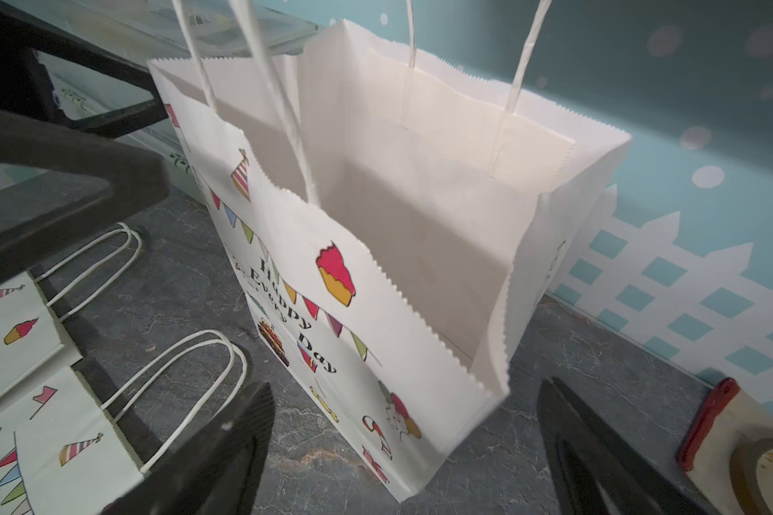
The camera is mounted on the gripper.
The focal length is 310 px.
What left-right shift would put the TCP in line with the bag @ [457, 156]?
Right by 1.4 inches
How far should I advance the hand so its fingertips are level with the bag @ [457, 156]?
5.8 inches
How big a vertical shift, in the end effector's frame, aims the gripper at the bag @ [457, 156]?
Up by 1.5 inches
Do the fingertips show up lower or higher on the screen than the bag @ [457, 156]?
Lower
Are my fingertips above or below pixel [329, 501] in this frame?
Above
